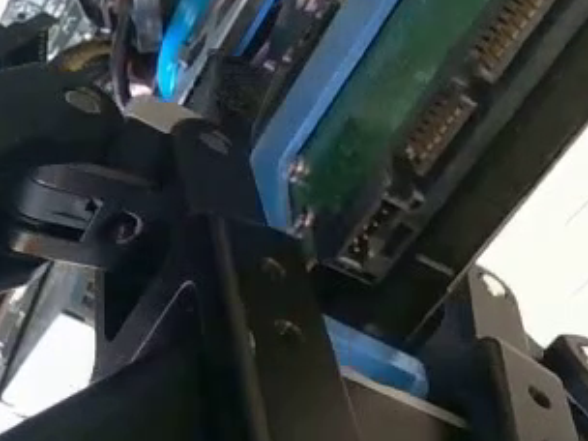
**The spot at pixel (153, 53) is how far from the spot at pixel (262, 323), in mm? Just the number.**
171

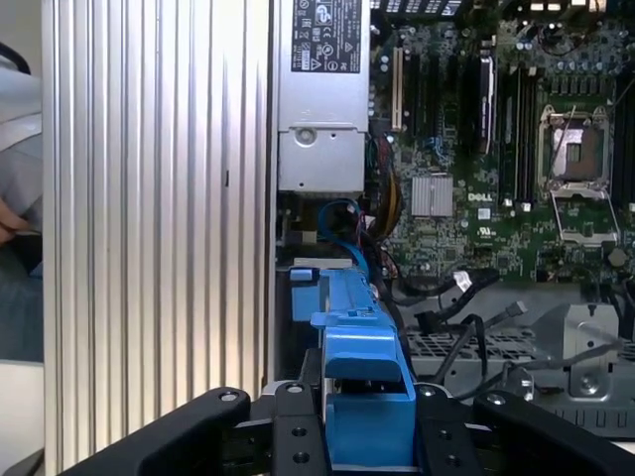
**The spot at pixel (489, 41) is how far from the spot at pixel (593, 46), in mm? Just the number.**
148

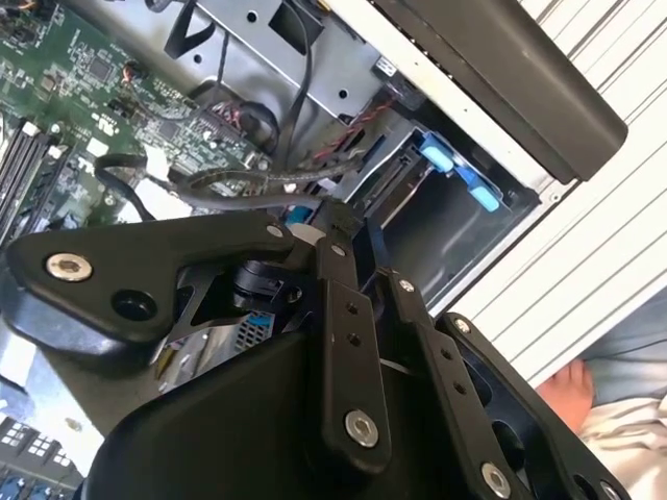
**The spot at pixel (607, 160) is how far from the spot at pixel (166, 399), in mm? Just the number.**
196

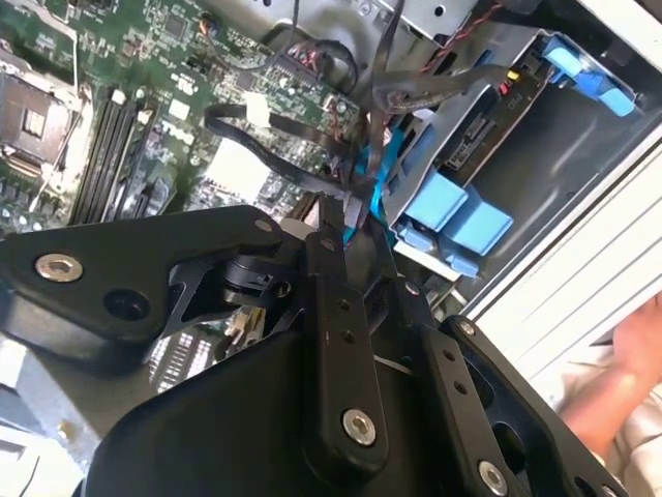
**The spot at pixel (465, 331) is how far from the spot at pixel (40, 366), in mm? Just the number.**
96

